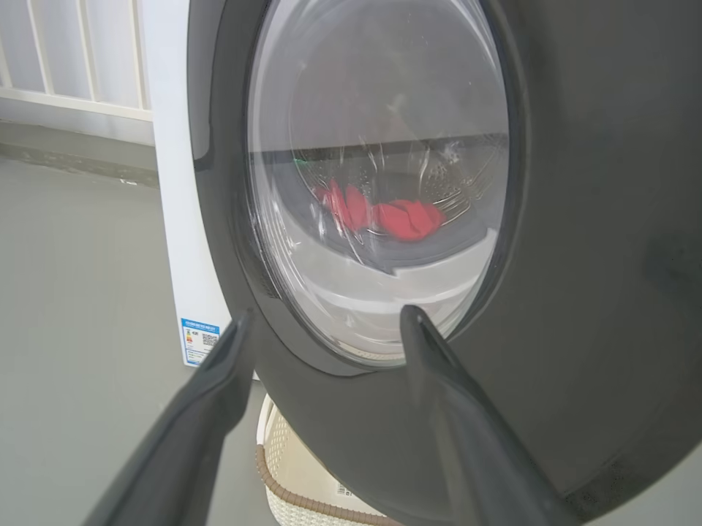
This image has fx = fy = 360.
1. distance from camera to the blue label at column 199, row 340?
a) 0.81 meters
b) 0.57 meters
b
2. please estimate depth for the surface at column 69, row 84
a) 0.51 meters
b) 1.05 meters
b
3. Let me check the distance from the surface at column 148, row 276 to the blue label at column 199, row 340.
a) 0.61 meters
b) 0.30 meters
b
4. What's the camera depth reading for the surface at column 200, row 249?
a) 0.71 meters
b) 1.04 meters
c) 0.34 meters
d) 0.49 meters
d
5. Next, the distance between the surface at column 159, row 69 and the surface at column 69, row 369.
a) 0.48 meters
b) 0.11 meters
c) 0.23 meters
a
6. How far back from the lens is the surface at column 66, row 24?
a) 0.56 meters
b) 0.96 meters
b
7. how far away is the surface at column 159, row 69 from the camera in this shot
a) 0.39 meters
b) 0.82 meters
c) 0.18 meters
a
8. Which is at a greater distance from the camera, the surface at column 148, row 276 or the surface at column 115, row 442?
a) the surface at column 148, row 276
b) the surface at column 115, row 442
a
